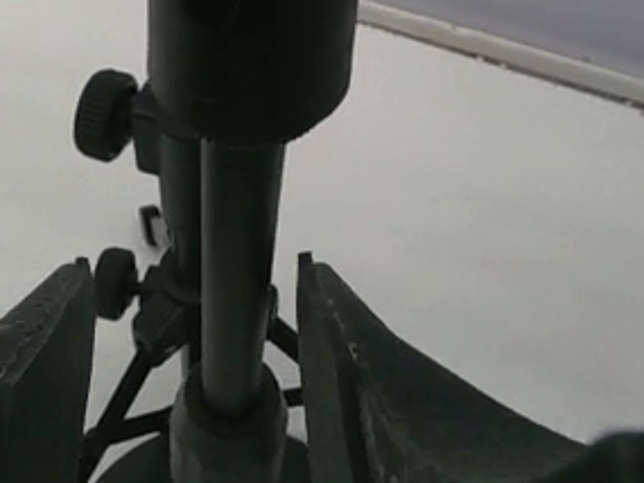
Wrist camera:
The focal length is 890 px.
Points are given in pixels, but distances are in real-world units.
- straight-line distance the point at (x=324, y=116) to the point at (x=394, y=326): 27 cm.
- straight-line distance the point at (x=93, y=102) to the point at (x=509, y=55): 31 cm.
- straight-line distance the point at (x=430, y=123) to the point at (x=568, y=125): 7 cm.
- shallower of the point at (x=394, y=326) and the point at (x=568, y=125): The point at (x=394, y=326).
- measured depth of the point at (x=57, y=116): 41 cm.
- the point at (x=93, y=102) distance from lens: 20 cm.
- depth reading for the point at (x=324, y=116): 10 cm.
